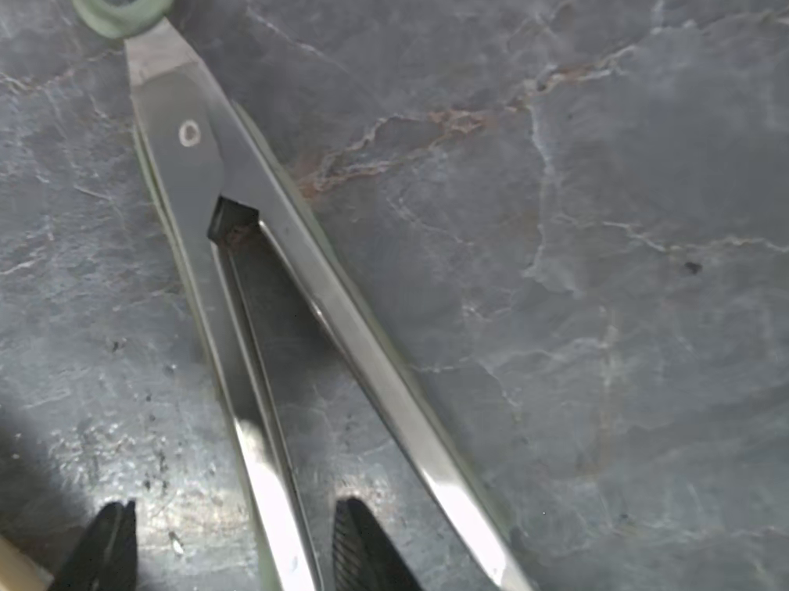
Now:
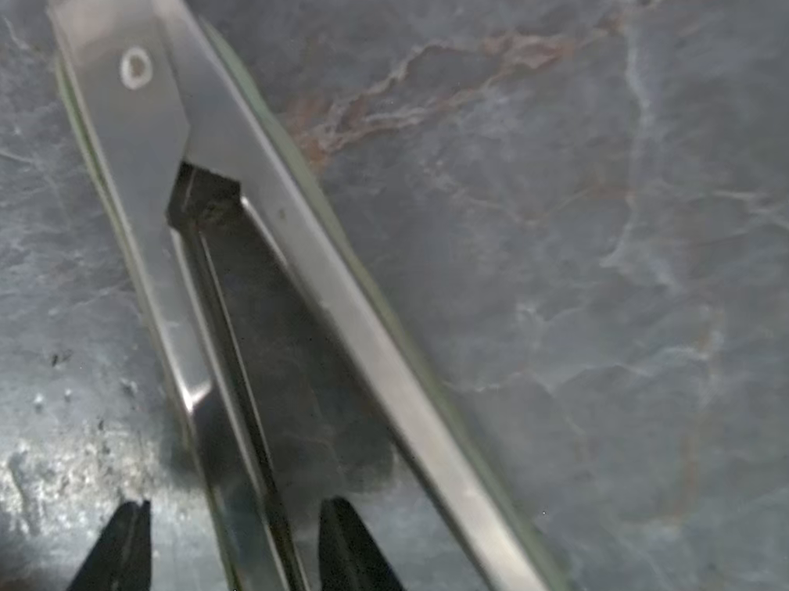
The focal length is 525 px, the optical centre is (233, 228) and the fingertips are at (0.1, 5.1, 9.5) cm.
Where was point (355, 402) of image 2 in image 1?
[343, 380]
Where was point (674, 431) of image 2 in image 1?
[586, 404]
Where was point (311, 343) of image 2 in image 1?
[309, 335]
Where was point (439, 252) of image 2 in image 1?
[403, 265]
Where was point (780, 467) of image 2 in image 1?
[669, 433]
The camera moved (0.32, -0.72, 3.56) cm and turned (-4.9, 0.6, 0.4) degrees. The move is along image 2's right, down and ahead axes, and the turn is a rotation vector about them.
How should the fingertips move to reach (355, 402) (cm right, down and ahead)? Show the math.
In image 1: (343, 380)
Lens distortion: small
With the camera's turn undone = (343, 380) rotated by (4.9, -0.6, -0.4) degrees = (336, 331)
Parallax in y = 331 - 402 = -71 px
Pixels from centre = 331 - 228 = 103 px
Depth = (focal length · move down - pixels from centre · move ahead) / parallax = (525 · (-0.72) - 103 · 3.56) / (-71) = (-378 - 366.68) / (-71) = -744.68 / (-71) = 10.5 cm
Right of the camera ≈ 2.4 cm
Down from the camera ≈ 3.2 cm
From the fingertips = (right, down, depth) - fingertips = (2.4, 3.2, 10.5) - (0.1, 5.1, 9.5) = (2.3, -1.9, 1.0) cm
Is that point where the fingertips would close? no
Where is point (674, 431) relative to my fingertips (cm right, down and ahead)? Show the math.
In image 1: (586, 404)
Lens distortion: small
With the camera's turn undone = (586, 404) rotated by (4.9, -0.6, -0.4) degrees = (571, 352)
Parallax in x = 571 - 674 = -103 px
Pixels from centre = 571 - 233 = 338 px
Depth = (focal length · move right - pixels from centre · move ahead) / parallax = (525 · 0.32 - 338 · 3.56) / (-103) = (168 - 1203.28) / (-103) = -1035.28 / (-103) = 10.1 cm
Right of the camera ≈ 8.5 cm
Down from the camera ≈ 3.6 cm
From the fingertips = (right, down, depth) - fingertips = (8.5, 3.6, 10.1) - (0.1, 5.1, 9.5) = (8.4, -1.5, 0.6) cm
Is that point where the fingertips would close? no
